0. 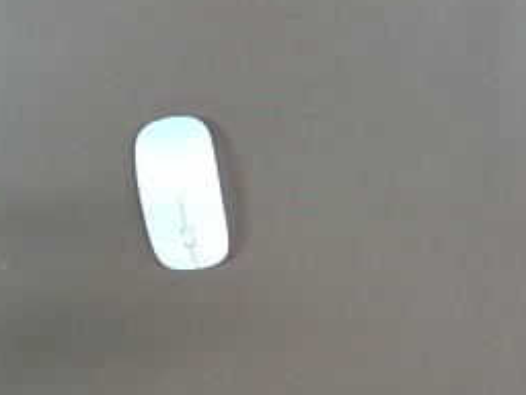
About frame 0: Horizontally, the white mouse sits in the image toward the left.
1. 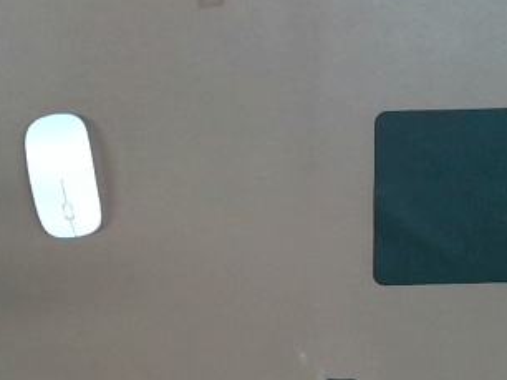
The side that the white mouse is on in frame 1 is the left.
